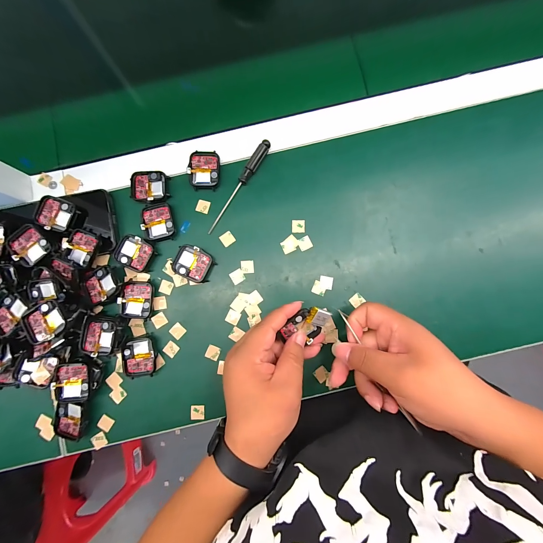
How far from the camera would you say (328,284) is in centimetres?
30.7

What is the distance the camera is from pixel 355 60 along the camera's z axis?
67.99 inches

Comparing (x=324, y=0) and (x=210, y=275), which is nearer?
(x=210, y=275)

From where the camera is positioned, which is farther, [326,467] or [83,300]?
[83,300]

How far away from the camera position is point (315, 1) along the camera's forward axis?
5.460ft

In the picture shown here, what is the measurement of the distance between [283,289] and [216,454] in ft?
0.58

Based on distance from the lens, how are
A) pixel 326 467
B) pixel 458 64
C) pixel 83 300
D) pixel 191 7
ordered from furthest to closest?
1. pixel 458 64
2. pixel 191 7
3. pixel 83 300
4. pixel 326 467

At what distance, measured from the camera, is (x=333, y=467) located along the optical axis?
0.724 ft

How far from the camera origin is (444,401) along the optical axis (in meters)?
0.20

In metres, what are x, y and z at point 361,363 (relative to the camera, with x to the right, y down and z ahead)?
(0.081, 0.083, 0.230)

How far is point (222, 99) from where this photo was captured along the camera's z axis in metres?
1.12

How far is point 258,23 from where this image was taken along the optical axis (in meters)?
0.89

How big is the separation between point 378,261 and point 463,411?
164 mm

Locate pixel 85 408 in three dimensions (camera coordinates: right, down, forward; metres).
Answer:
(-0.209, 0.153, 0.287)

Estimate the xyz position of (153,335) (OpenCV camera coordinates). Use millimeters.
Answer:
(-142, 76, 307)

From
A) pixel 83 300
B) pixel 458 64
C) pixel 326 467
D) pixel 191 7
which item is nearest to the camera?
pixel 326 467

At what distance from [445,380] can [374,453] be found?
9.2 centimetres

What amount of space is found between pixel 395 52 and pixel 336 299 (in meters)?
2.11

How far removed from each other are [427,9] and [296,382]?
221.6 centimetres

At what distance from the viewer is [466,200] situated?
1.048ft

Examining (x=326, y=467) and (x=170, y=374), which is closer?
(x=326, y=467)

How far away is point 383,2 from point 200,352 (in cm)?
228.4

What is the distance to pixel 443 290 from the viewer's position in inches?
12.03
